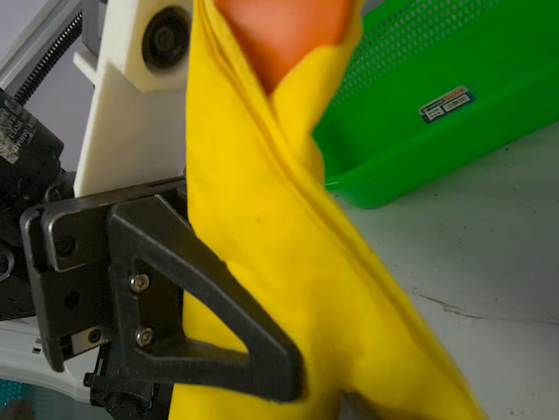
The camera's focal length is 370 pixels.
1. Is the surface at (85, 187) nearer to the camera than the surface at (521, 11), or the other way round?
surface at (85, 187)
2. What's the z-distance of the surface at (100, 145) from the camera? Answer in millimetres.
126
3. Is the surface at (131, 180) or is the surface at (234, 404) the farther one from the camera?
surface at (131, 180)
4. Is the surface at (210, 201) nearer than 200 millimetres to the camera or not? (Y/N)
Y
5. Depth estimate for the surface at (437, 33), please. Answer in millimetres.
587
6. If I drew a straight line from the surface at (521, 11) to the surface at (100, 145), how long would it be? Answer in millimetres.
604
